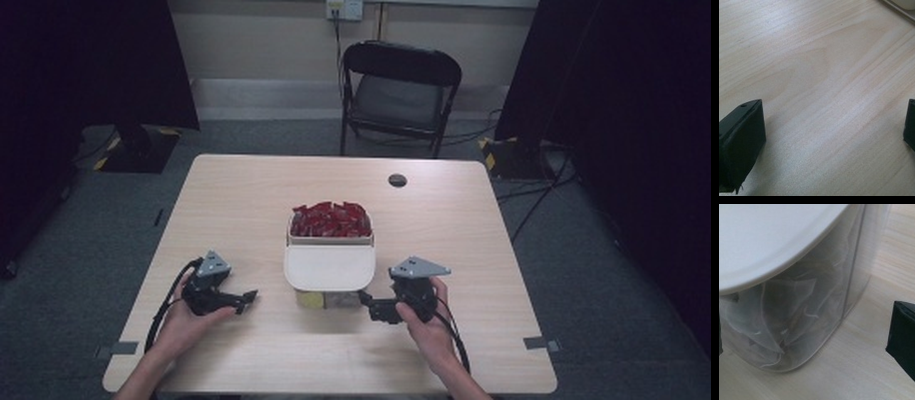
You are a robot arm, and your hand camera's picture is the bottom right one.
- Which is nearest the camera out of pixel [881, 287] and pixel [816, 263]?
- Pixel [816, 263].
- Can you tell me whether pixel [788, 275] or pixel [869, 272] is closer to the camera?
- Pixel [788, 275].
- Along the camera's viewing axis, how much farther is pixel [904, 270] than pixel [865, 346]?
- About 5.1 cm.
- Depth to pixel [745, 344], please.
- About 13.7 cm.
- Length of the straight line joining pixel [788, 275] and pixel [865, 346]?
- About 10.7 cm.
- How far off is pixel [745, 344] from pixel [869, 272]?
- About 12.7 cm.
